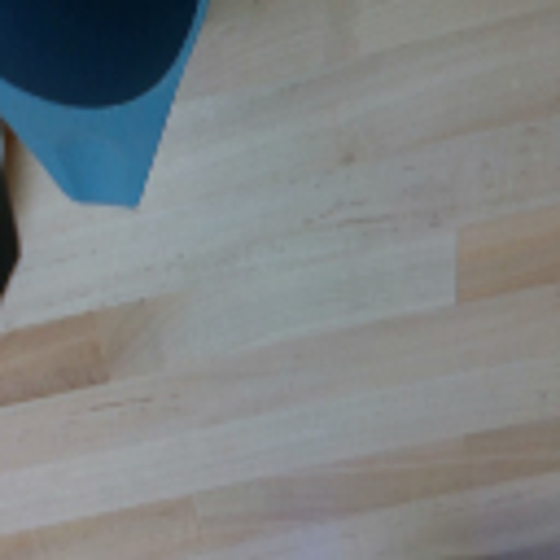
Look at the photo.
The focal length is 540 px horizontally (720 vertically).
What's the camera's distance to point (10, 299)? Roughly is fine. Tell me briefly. Looking through the camera, point (10, 299) is about 27 cm away.
